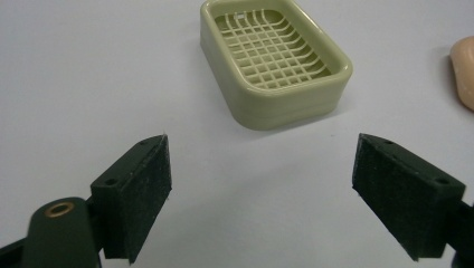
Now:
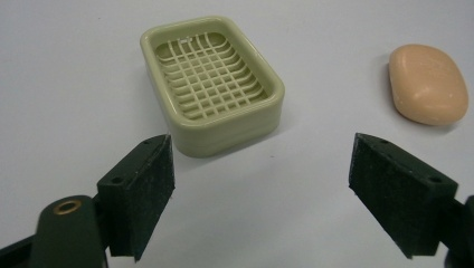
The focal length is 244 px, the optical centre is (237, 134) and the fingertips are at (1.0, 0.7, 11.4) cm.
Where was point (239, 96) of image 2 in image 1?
[300, 73]
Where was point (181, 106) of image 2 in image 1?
[243, 76]
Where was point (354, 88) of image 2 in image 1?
[413, 77]
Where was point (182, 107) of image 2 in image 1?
[244, 78]
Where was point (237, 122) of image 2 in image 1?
[300, 95]
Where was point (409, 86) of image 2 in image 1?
out of view
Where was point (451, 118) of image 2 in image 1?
out of view
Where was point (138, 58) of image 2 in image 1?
[193, 30]
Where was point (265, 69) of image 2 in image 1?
[330, 46]
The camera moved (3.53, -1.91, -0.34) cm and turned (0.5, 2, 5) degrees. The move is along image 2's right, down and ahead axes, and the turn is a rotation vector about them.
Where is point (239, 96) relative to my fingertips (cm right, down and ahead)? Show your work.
Match in image 1: (300, 73)
Lens distortion: small
Corrected for the turn = (300, 73) rotated by (-0.5, -2, -5) degrees = (285, 71)
Disparity in x = 285 − 239 = 46 px
Pixels from centre = 285 − 237 = 48 px
Depth = (focal length × move right − pixels from centre × move ahead) ÷ disparity = (244 × 3.53 − 48 × (-0.34)) ÷ 46 = (861.32 − (-16.32)) ÷ 46 = 877.64 ÷ 46 = 19.1 cm
Right of the camera = (x − centre x) × depth ÷ focal length = (239 − 237) × 19.1 ÷ 244 = 0.2 cm
Down from the camera = (y − centre y) × depth ÷ focal length = (96 − 134) × 19.1 ÷ 244 = -3.0 cm
Offset = (right, down, depth) − fingertips = (0.2, -3.0, 19.1) − (1.0, 0.7, 11.4) = (-0.8, -3.7, 7.7) cm
If I closed now, would that point be between the fingertips? no
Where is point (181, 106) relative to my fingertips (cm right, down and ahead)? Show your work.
Match in image 1: (243, 76)
Lens distortion: small
Corrected for the turn = (243, 76) rotated by (-0.5, -2, -5) degrees = (230, 78)
Disparity in x = 230 − 181 = 49 px
Pixels from centre = 230 − 237 = -7 px
Depth = (focal length × move right − pixels from centre × move ahead) ÷ disparity = (244 × 3.53 − (-7) × (-0.34)) ÷ 49 = (861.32 − 2.38) ÷ 49 = 858.94 ÷ 49 = 17.5 cm
Right of the camera = (x − centre x) × depth ÷ focal length = (181 − 237) × 17.5 ÷ 244 = -4.0 cm
Down from the camera = (y − centre y) × depth ÷ focal length = (106 − 134) × 17.5 ÷ 244 = -2.0 cm
Offset = (right, down, depth) − fingertips = (-4.0, -2.0, 17.5) − (1.0, 0.7, 11.4) = (-5.0, -2.7, 6.1) cm
If I closed now, would that point be between the fingertips? no
